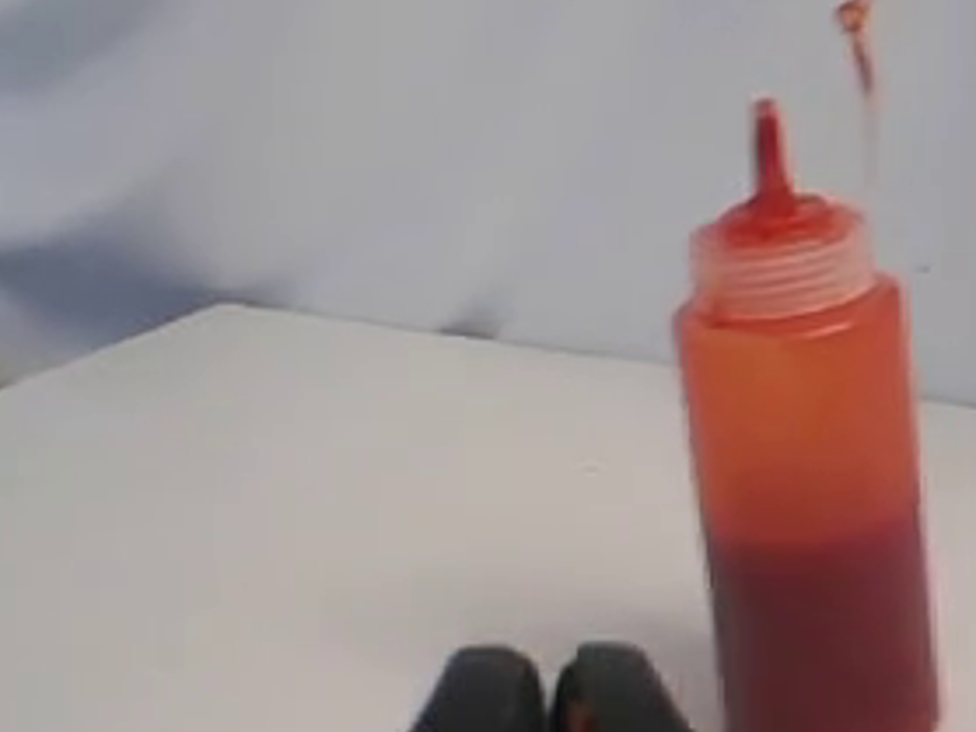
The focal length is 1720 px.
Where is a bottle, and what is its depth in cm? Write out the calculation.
Pixel: (809, 502)
Opposite edges: (689, 454), (918, 425)
Apparent size = sqrt((918 - 689)^2 + (454 - 425)^2) = 231 px
Real size ≈ 6.7 cm
Distance from the camera = focal length * real size / apparent size = 1720 * 6.7 / 231 = 49.9 cm
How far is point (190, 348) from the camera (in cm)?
109.7
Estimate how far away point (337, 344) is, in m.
1.048
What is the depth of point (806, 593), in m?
0.506
